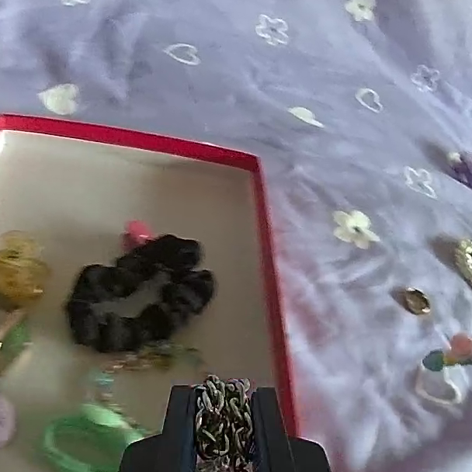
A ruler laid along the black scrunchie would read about eight centimetres.
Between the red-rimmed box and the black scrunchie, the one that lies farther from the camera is the red-rimmed box.
